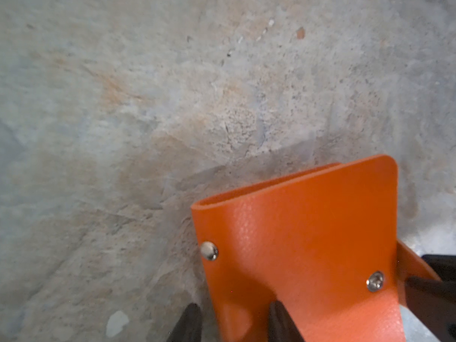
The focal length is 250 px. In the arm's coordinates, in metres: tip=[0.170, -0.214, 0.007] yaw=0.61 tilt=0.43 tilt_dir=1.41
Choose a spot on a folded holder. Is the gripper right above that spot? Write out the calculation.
Folded holder: at (307, 263)
Where the gripper would land: (230, 317)
Error right in the picture ≈ 0.025 m
Error up in the picture ≈ 0.020 m
Picture right, in the arm's axes = (cos(yaw), sin(yaw)) = (cos(0.61), sin(0.61)) = (0.820, 0.573)
Picture up, in the arm's axes = (-sin(yaw), cos(yaw)) = (-0.573, 0.820)
Move = error right × picture right + error up × picture up = 0.025 × (0.820, 0.573) + 0.020 × (-0.573, 0.820) = (0.009, 0.031) m
New position = tip + move = (0.170, -0.214) + (0.009, 0.031) = (0.179, -0.183) m
Length of the move = √(0.009² + 0.031²) = 0.032 m
Lined up (within 0.02 m)? 0.032 ≥ 0.02, so no
